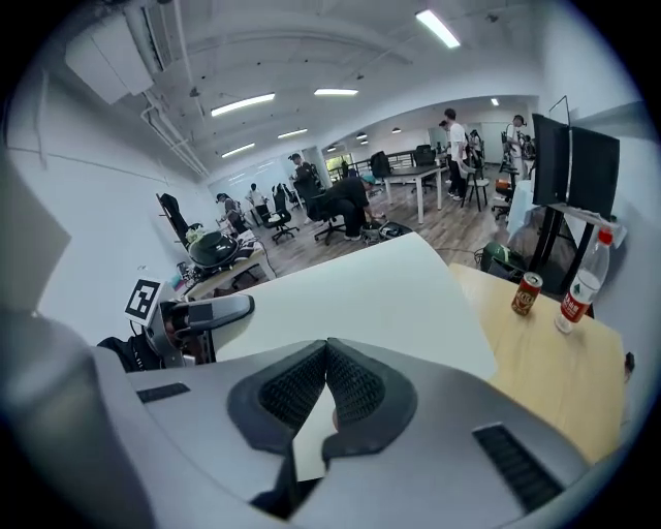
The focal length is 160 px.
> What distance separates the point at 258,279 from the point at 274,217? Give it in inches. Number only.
62.4
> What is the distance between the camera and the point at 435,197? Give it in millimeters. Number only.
2807
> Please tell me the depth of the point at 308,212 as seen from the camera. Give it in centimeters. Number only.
241.7
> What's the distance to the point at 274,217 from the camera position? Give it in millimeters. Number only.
3254
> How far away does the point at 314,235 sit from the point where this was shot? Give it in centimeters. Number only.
277.7
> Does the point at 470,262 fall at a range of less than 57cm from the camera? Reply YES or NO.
NO.
